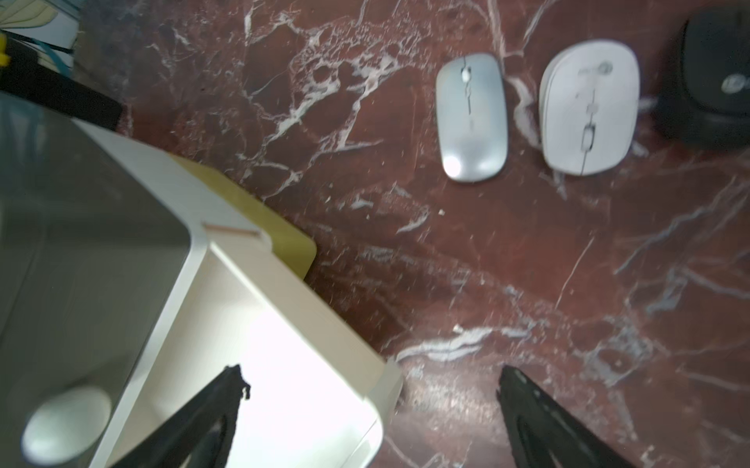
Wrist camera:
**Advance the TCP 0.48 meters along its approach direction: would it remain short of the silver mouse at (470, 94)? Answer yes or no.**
No.

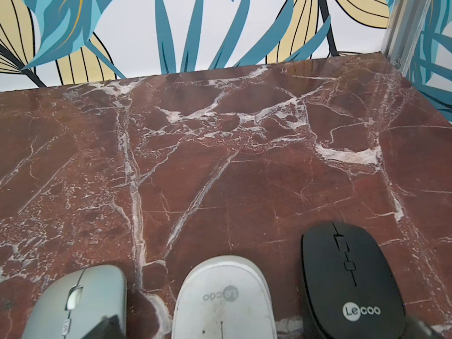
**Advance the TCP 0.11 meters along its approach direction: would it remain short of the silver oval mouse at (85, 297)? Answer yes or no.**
No.

